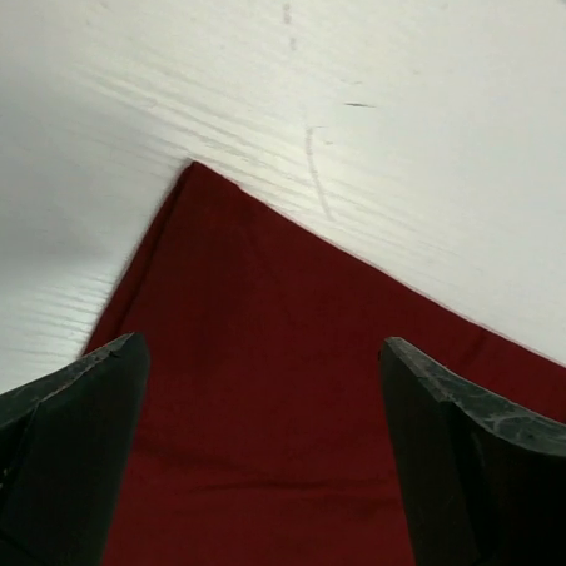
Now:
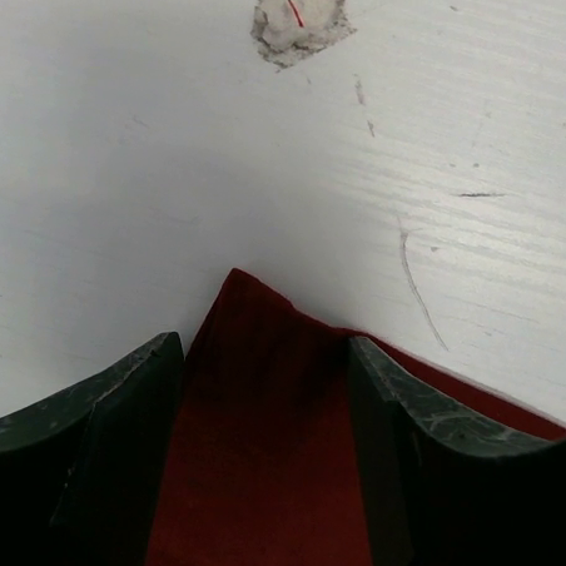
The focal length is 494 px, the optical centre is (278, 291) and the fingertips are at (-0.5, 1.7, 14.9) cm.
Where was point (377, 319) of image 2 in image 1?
[286, 196]
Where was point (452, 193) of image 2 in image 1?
[342, 102]
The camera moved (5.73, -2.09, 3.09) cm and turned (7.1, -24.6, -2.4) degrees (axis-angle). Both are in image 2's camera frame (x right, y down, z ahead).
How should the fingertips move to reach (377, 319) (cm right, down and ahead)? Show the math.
In image 1: (286, 196)
Lens distortion: small
With the camera's turn undone = (286, 196) rotated by (-7.1, 24.6, 2.4) degrees = (515, 258)
Shift in x = 515 − 377 = 138 px
Pixels from centre = 515 − 278 = 237 px
Depth = (focal length × move right − pixels from centre × move ahead) ÷ shift = (494 × 5.73 − 237 × 3.09) ÷ 138 = (2830.62 − 732.33) ÷ 138 = 2098.29 ÷ 138 = 15.2 cm
Right of the camera = (x − centre x) × depth ÷ focal length = (377 − 278) × 15.2 ÷ 494 = 3.0 cm
Down from the camera = (y − centre y) × depth ÷ focal length = (319 − 291) × 15.2 ÷ 494 = 0.9 cm
Offset = (right, down, depth) − fingertips = (3.0, 0.9, 15.2) − (-0.5, 1.7, 14.9) = (3.5, -0.8, 0.3) cm
Is that point where the fingertips would close? maybe
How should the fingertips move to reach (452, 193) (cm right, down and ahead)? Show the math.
In image 1: (342, 102)
Lens distortion: small
With the camera's turn undone = (342, 102) rotated by (-7.1, 24.6, 2.4) degrees = (586, 153)
Shift in x = 586 − 452 = 134 px
Pixels from centre = 586 − 278 = 308 px
Depth = (focal length × move right − pixels from centre × move ahead) ÷ shift = (494 × 5.73 − 308 × 3.09) ÷ 134 = (2830.62 − 951.72) ÷ 134 = 1878.9 ÷ 134 = 14.0 cm
Right of the camera = (x − centre x) × depth ÷ focal length = (452 − 278) × 14.0 ÷ 494 = 4.9 cm
Down from the camera = (y − centre y) × depth ÷ focal length = (193 − 291) × 14.0 ÷ 494 = -2.8 cm
Offset = (right, down, depth) − fingertips = (4.9, -2.8, 14.0) − (-0.5, 1.7, 14.9) = (5.4, -4.5, -0.9) cm
Is that point where the fingertips would close? no
